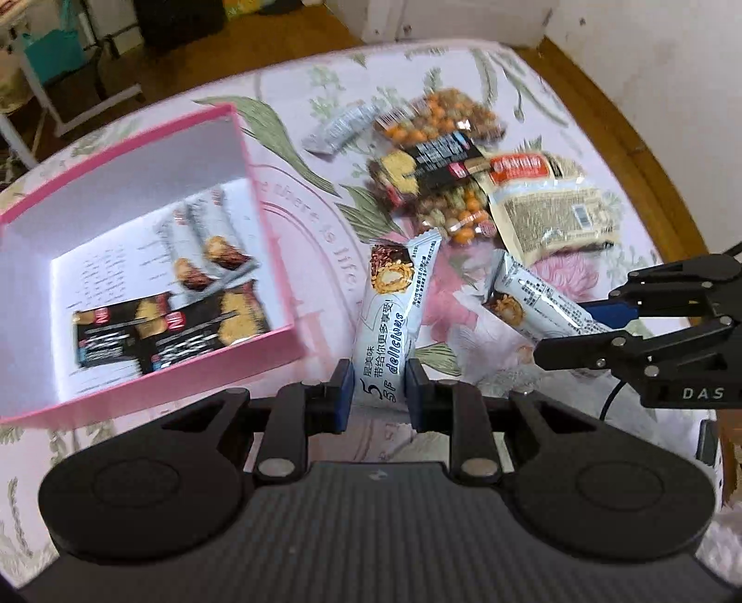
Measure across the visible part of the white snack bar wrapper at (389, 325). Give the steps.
Real size: about 7.8 cm
Endpoints: (373, 406), (407, 241)
Apparent size = sqrt((407 - 373)^2 + (406 - 241)^2) = 168 px
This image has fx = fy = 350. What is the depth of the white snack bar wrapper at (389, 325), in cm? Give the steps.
Distance from the camera = focal length * real size / apparent size = 350 * 7.8 / 168 = 16.2 cm
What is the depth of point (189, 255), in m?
0.279
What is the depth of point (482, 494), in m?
0.052
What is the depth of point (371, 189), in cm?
34.8
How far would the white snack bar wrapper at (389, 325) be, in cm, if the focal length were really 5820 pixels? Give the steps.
Distance from the camera = focal length * real size / apparent size = 5820 * 7.8 / 168 = 270.2 cm
